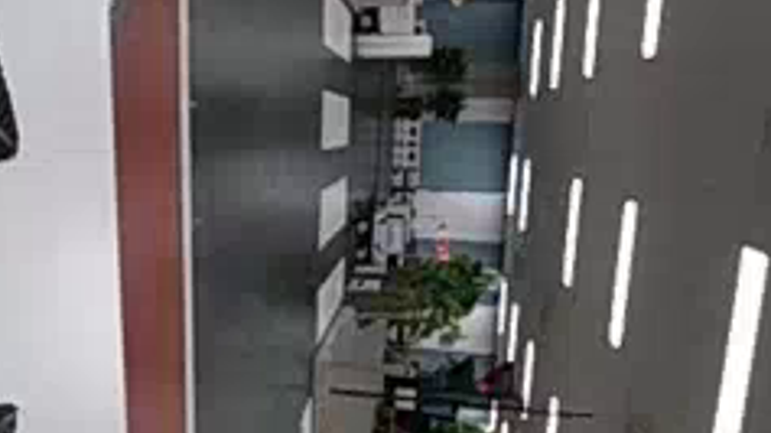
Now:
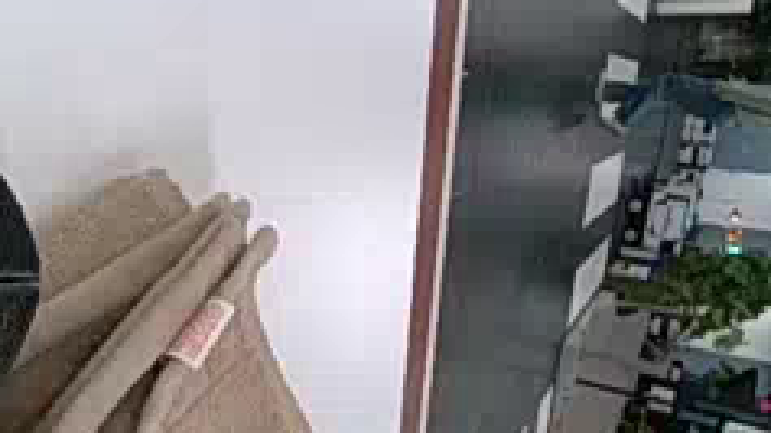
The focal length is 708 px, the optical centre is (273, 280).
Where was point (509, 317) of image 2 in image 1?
[262, 338]
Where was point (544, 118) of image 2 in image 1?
[271, 150]
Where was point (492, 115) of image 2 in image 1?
[223, 148]
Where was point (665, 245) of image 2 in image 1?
[390, 259]
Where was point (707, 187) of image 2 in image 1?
[418, 206]
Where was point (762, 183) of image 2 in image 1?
[459, 201]
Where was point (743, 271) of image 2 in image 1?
[453, 275]
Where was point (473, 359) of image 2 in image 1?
[233, 383]
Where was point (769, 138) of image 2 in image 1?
[459, 162]
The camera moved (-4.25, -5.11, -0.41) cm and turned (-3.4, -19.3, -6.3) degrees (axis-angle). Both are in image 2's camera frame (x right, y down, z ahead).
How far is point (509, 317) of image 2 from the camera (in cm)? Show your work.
Same point in image 1: (262, 338)
Lens distortion: small
Corrected for the turn = (262, 338) rotated by (3.4, 19.3, 6.3) degrees = (503, 309)
Parallax in y = 309 - 317 = -8 px, too small to triangulate
Depth: about 447.8 cm
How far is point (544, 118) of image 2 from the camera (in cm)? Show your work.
Same point in image 1: (271, 150)
Lens distortion: small
Corrected for the turn = (271, 150) rotated by (3.4, 19.3, 6.3) degrees = (538, 111)
Parallax in y = 111 - 118 = -7 px, too small to triangulate
Depth: about 438.9 cm
